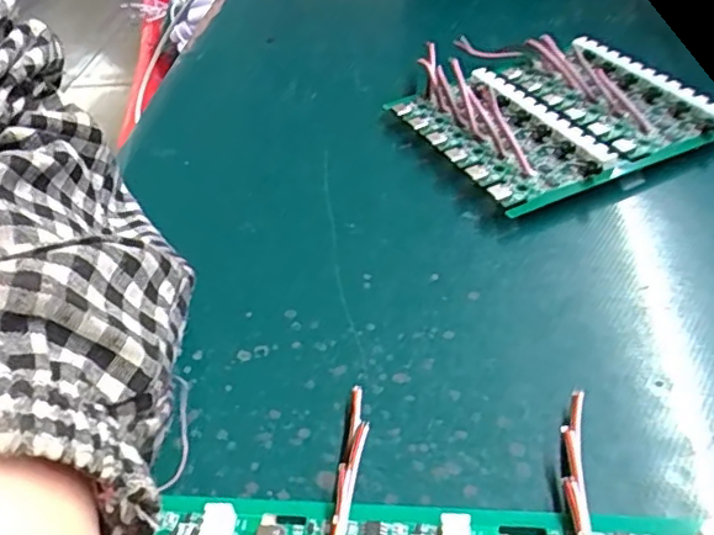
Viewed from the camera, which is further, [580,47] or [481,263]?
[580,47]

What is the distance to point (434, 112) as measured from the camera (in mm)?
330

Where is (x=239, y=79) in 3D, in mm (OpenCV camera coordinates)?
(-66, -106, 390)

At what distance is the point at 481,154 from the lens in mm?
301

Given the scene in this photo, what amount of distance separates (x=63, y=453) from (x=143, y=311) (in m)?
0.062

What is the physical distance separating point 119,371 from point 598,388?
5.64 inches

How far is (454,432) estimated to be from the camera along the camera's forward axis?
0.211 metres

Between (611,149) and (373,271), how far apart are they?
0.112 meters

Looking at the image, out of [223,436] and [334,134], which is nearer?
[223,436]

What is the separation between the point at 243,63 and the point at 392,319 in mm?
219

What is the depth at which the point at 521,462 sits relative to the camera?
0.663ft

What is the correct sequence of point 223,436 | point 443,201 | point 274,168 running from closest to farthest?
point 223,436 < point 443,201 < point 274,168

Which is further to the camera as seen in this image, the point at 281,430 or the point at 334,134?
the point at 334,134

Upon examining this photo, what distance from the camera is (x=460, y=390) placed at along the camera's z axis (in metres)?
0.222

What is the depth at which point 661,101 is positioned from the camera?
0.317 m

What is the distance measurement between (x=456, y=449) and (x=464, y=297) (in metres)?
0.063

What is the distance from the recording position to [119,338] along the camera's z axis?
17.6 centimetres

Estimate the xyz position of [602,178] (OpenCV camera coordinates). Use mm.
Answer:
(98, -36, 283)

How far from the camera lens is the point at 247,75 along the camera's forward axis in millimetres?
393

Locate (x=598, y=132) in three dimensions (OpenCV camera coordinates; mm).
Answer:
(104, -58, 304)

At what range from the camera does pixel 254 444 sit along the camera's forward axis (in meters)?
0.212

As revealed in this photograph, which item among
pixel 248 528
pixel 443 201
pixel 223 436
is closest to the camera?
pixel 248 528

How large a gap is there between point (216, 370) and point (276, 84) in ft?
0.656
